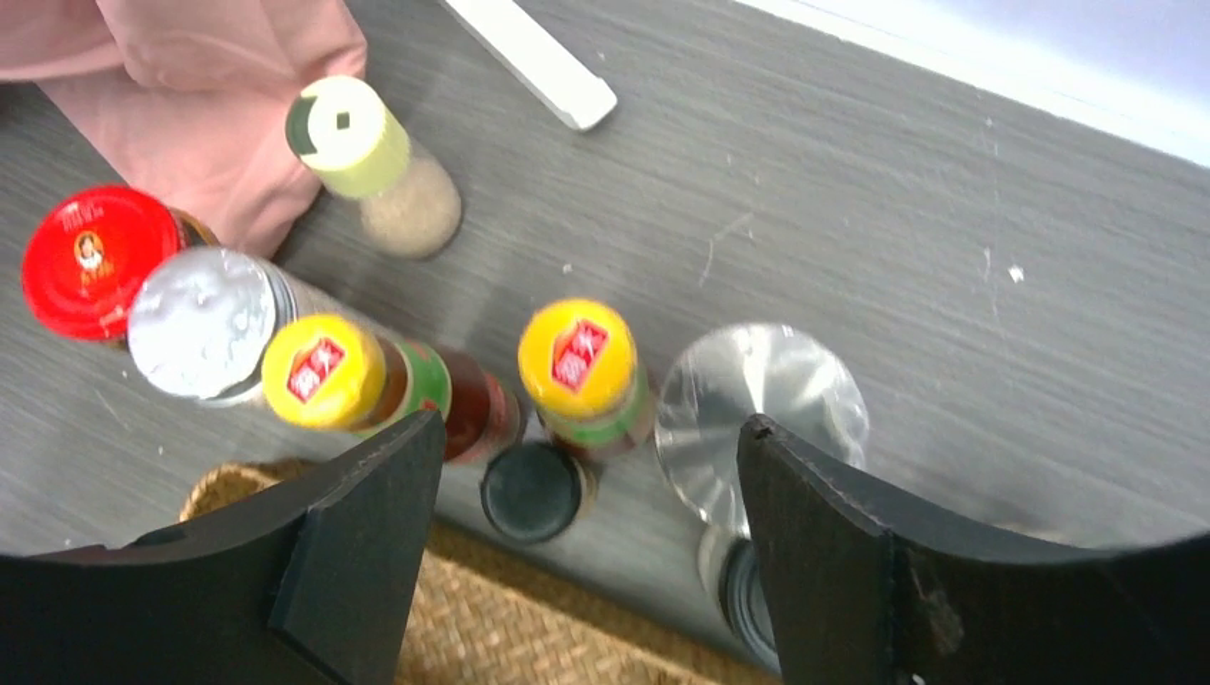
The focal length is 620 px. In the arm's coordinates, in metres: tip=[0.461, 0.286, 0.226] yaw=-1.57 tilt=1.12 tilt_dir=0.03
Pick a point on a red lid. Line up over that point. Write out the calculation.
Red lid: pixel (107, 236)
Going straight down, the gripper lands at: (595, 443)
Offset right in the image ≈ -0.198 m
Offset up in the image ≈ 0.085 m
Image right, in the arm's axes = (cos(yaw), sin(yaw)) = (cos(-1.57), sin(-1.57)) = (0.001, -1.000)
Image up, in the arm's axes = (-sin(yaw), cos(yaw)) = (1.000, 0.001)
Move = offset right × image right + offset up × image up = -0.198 × (0.001, -1.000) + 0.085 × (1.000, 0.001) = (0.085, 0.198) m
Goal = tip + move = (0.461, 0.286) + (0.085, 0.198) = (0.546, 0.484) m
Length of the move = √(0.085² + 0.198²) = 0.215 m
Lined up to begin with (within 0.02 m)? 0.215 ≥ 0.02, so no
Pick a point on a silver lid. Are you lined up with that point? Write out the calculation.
Silver lid: pixel (758, 370)
Going straight down, the gripper lands at: (595, 443)
Offset right in the image ≈ 0.052 m
Offset up in the image ≈ 0.023 m
Image right, in the arm's axes = (cos(yaw), sin(yaw)) = (cos(-1.57), sin(-1.57)) = (0.001, -1.000)
Image up, in the arm's axes = (-sin(yaw), cos(yaw)) = (1.000, 0.001)
Move = offset right × image right + offset up × image up = 0.052 × (0.001, -1.000) + 0.023 × (1.000, 0.001) = (0.023, -0.052) m
Goal = tip + move = (0.461, 0.286) + (0.023, -0.052) = (0.484, 0.234) m
Length of the move = √(0.023² + (-0.052)²) = 0.057 m
Lined up (within 0.02 m)? 0.057 ≥ 0.02, so no
